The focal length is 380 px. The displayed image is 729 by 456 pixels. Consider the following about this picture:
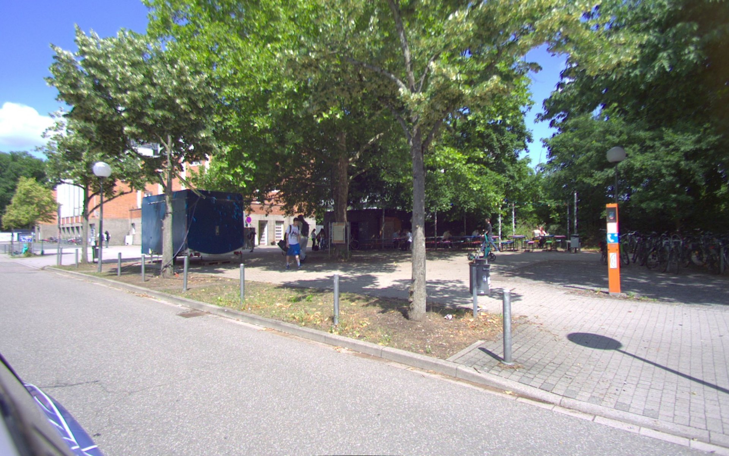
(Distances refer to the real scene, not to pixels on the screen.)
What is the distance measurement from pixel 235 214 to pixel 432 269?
29.2 feet

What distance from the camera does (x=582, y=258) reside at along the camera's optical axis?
1529 centimetres

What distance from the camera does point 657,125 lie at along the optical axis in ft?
71.0

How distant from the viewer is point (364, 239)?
1189 inches

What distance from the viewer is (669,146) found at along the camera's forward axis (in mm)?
18695

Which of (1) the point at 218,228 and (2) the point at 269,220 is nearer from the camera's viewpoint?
(1) the point at 218,228

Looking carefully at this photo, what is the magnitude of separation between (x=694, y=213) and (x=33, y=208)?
142ft

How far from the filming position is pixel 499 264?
520 inches

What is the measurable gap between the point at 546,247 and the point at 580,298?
13.9m

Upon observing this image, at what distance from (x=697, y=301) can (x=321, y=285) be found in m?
7.38

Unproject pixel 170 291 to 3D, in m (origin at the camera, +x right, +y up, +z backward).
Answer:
(-4.62, -1.54, -9.29)

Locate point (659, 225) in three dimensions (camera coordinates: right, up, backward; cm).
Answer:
(1734, 4, -2184)

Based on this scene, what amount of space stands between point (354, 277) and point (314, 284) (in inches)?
58.2

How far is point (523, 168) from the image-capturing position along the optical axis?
1005 inches

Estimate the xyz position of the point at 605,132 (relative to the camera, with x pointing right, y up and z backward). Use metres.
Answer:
(13.96, 5.19, -21.40)

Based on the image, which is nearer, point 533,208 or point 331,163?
point 331,163

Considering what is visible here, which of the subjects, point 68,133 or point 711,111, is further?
point 68,133

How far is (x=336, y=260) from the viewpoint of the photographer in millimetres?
16271

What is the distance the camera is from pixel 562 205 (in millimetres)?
25468

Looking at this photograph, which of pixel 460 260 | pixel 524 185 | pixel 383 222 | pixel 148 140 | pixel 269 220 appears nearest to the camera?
pixel 148 140

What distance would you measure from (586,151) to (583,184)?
2.62 m

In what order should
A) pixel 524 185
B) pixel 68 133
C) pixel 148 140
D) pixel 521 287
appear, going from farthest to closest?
pixel 524 185, pixel 68 133, pixel 148 140, pixel 521 287

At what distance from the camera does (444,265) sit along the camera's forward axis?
13417 mm
